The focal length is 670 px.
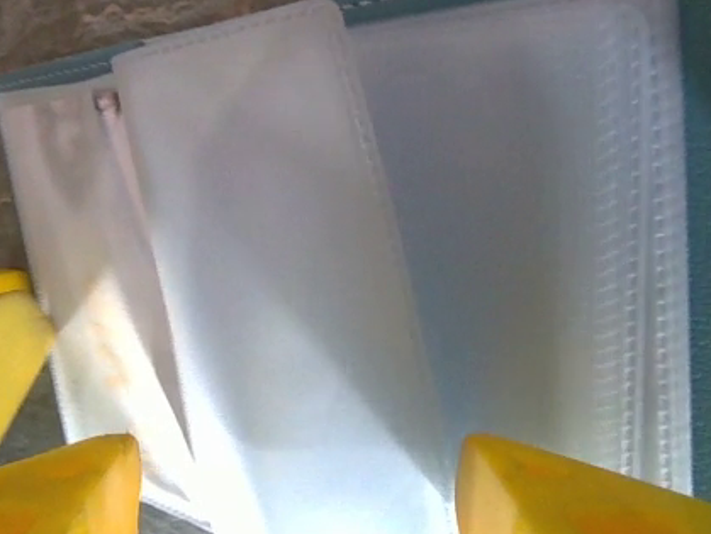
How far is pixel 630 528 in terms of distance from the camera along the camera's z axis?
7.3 cm

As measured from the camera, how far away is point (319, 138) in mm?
86

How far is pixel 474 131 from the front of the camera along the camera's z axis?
0.302ft

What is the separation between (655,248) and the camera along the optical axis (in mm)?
85

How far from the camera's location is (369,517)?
0.104m

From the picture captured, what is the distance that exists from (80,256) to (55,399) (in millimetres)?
72

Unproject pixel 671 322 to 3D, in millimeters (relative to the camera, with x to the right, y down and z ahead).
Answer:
(39, 7, 87)

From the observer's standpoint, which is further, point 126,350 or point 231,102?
point 126,350

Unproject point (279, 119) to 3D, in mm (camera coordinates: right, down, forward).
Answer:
(-10, -20, 87)

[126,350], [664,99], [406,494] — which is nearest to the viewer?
[664,99]

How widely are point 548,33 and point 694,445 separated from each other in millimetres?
55

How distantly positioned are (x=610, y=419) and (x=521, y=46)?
0.051 m

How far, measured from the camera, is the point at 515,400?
97mm

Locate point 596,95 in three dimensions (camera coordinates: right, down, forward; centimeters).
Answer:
(2.9, -2.1, 8.2)

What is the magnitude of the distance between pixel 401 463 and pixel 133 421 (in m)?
0.067

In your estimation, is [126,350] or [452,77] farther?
[126,350]

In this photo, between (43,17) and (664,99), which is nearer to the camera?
(664,99)

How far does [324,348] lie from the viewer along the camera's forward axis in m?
0.096

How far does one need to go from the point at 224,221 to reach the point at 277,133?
1.6 centimetres

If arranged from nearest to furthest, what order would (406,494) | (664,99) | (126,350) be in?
(664,99), (406,494), (126,350)

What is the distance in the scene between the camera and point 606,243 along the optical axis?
87 millimetres

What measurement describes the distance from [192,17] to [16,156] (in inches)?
2.11

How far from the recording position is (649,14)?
77 mm
